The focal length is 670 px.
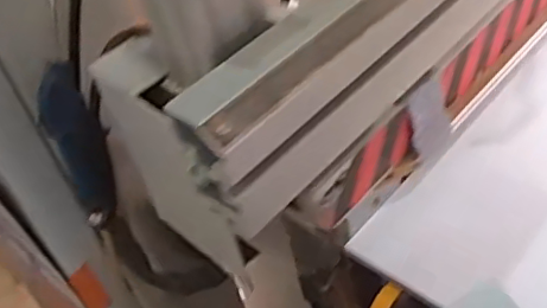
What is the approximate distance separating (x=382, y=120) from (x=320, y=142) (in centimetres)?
7.8

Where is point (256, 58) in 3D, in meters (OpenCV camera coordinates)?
(-0.010, -0.064, 0.450)

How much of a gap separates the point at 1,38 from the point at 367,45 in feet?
1.051

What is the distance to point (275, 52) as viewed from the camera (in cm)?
45.0

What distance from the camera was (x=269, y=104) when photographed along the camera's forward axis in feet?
1.427

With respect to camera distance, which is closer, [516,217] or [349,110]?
[349,110]

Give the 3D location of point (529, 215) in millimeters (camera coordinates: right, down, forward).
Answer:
(241, 59, 613)

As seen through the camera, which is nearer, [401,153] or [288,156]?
[288,156]

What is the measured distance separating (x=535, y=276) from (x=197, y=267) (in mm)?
454

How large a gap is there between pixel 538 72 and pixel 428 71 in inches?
10.42

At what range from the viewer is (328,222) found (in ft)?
1.779

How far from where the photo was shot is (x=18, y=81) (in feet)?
2.104

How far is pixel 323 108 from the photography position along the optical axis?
47.4 centimetres

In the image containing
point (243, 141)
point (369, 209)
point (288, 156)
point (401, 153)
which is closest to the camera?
point (243, 141)

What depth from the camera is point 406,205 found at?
25.53 inches

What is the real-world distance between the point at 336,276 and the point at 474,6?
32.3cm

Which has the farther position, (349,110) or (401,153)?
(401,153)

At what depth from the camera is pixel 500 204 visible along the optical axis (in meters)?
0.630

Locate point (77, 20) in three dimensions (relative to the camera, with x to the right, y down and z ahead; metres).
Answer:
(-0.169, -0.118, 0.616)

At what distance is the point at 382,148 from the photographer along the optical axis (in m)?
0.560

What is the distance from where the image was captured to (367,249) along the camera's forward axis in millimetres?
624

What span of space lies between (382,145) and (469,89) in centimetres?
13.8

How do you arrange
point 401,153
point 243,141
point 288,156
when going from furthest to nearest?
point 401,153, point 288,156, point 243,141
